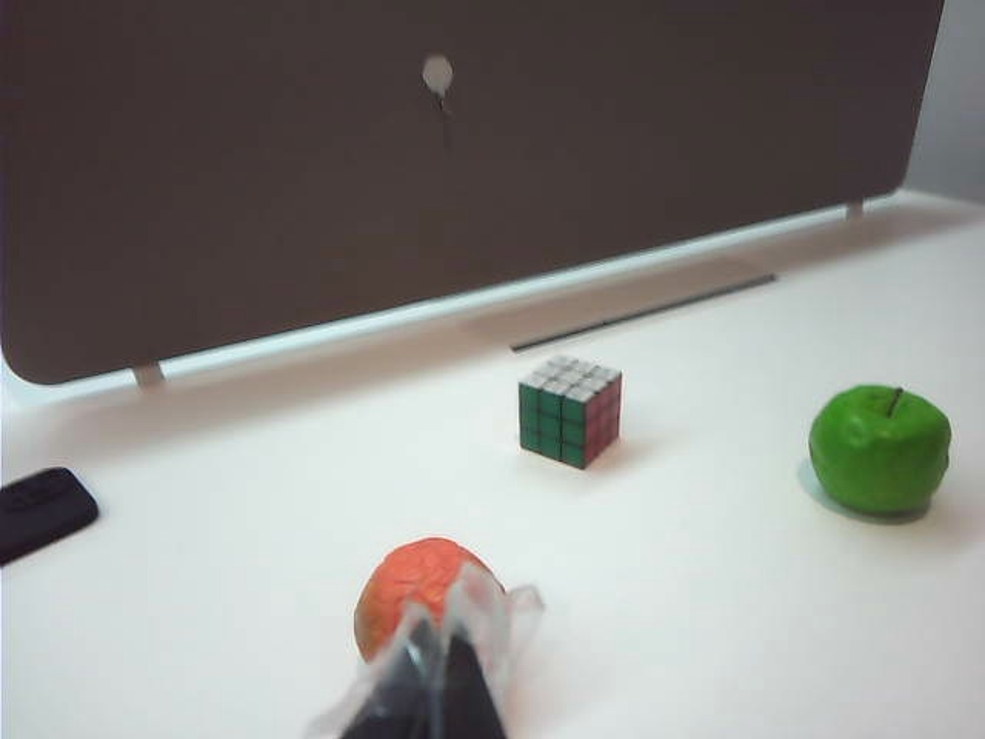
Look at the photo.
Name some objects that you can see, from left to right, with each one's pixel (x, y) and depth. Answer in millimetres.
- dark grey panel: [180, 176], 589 mm
- orange fruit: [422, 571], 322 mm
- rubik's cube: [568, 408], 491 mm
- green apple: [876, 450], 420 mm

